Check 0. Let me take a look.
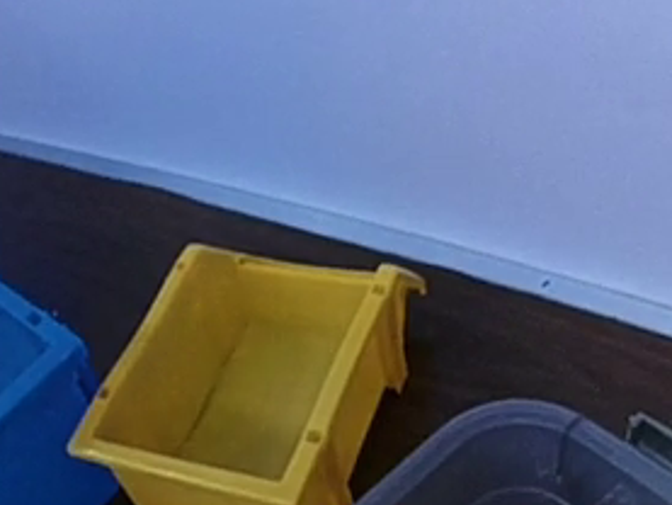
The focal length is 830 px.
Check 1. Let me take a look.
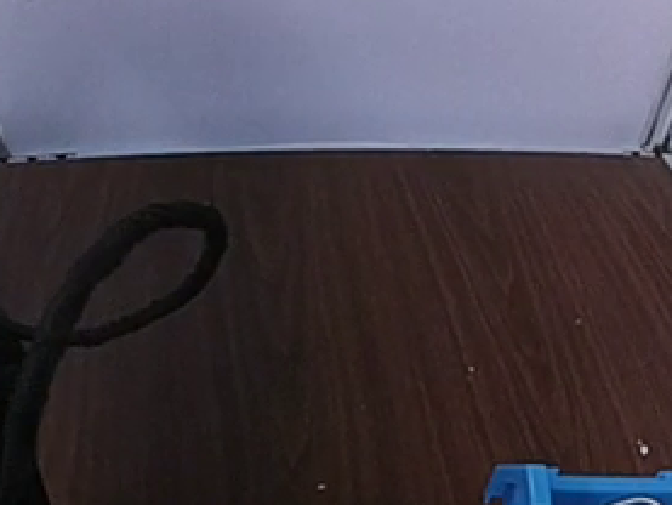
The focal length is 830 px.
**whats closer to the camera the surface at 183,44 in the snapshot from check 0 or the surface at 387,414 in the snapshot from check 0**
I'd say the surface at 387,414 in the snapshot from check 0.

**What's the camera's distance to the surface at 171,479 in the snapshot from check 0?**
Roughly 0.342 m.

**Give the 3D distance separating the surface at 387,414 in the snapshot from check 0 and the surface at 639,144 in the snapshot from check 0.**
0.200 m

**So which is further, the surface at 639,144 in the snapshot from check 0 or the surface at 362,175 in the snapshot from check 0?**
Farther: the surface at 362,175 in the snapshot from check 0

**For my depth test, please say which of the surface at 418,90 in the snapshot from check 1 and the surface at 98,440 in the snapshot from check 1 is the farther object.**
The surface at 418,90 in the snapshot from check 1 is further.

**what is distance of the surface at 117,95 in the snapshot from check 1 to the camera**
Depth: 0.791 m.

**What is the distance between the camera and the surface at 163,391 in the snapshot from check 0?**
Close to 0.420 m.

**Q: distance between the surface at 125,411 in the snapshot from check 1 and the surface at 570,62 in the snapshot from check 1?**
It comes to 0.568 m.

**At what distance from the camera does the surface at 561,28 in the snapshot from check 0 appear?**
Estimated at 0.399 m.

